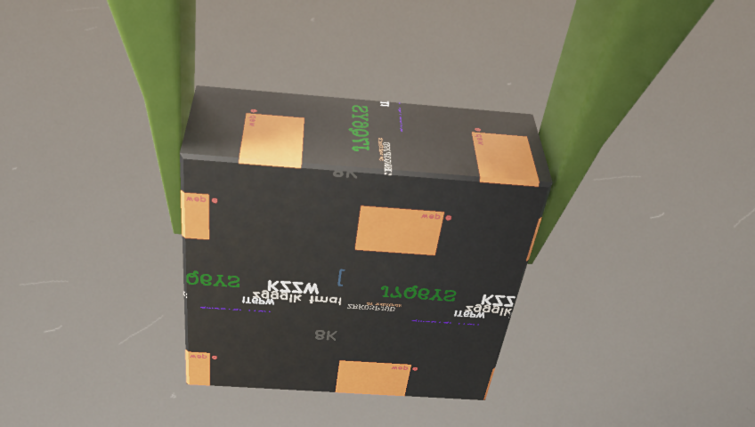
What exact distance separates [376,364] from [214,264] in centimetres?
5.2

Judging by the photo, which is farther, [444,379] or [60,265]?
[60,265]

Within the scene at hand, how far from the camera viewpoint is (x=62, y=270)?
0.552 meters

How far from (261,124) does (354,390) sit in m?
0.079

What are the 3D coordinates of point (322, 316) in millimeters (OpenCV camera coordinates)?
(-13, 25, 216)

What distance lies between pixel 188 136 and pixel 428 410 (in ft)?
0.964

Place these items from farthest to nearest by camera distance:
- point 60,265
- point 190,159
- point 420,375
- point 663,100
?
point 663,100
point 60,265
point 420,375
point 190,159

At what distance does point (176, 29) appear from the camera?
0.167m

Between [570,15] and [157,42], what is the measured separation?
0.624 m

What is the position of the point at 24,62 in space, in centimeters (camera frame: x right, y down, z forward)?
(-30.0, -12.8, 75.5)

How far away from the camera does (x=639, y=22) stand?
0.166 m

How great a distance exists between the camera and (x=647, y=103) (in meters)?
0.638

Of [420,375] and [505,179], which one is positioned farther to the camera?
[420,375]

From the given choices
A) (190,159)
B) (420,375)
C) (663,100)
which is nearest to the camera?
(190,159)

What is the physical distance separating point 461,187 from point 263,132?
0.146ft

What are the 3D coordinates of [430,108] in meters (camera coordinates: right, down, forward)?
(0.012, -0.025, 0.209)

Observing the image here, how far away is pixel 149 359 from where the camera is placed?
491 mm

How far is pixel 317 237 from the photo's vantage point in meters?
0.199

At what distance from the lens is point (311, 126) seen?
19.7cm

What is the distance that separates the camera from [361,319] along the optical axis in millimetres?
217

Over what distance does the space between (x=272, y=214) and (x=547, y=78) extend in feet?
1.680

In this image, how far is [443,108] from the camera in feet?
0.688

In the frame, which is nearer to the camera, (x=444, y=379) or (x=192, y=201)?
(x=192, y=201)
